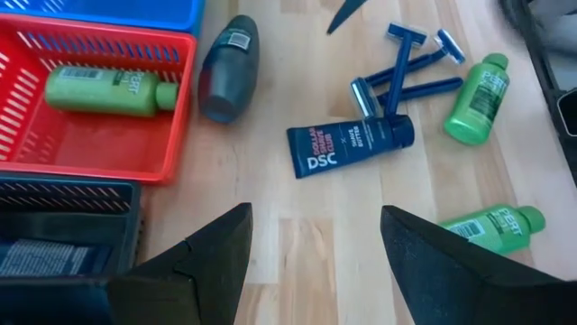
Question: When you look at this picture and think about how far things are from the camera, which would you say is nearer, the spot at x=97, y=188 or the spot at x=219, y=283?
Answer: the spot at x=219, y=283

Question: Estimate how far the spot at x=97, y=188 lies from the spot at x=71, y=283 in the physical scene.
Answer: about 17.3 cm

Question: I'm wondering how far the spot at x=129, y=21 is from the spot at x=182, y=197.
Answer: about 13.7 cm

